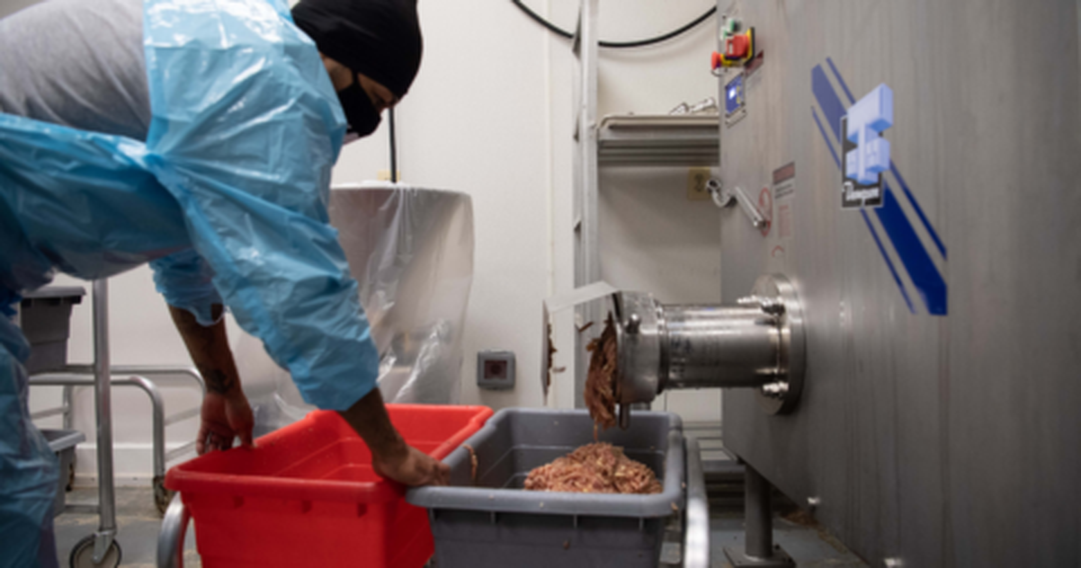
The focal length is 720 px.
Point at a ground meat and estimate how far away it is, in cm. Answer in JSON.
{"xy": [593, 474], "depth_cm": 115.8}
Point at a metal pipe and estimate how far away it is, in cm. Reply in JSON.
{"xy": [104, 424], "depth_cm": 192.4}
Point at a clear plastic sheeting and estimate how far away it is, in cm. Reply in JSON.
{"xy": [392, 296], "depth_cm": 203.3}
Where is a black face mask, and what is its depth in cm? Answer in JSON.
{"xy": [359, 111], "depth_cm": 122.0}
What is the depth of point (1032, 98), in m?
0.756
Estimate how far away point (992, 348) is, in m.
0.802
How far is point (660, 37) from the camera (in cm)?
263.7
